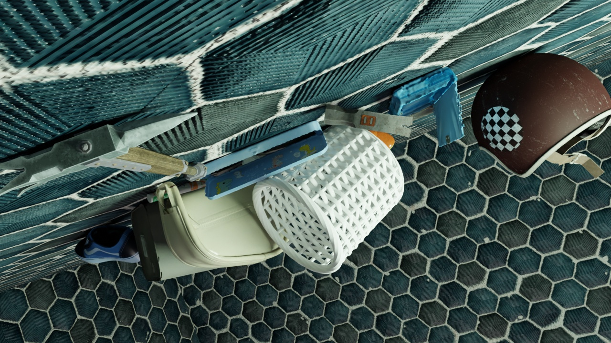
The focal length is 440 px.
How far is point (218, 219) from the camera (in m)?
0.72
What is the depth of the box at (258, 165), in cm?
68.5
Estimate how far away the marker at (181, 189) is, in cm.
79.9
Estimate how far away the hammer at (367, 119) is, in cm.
68.9
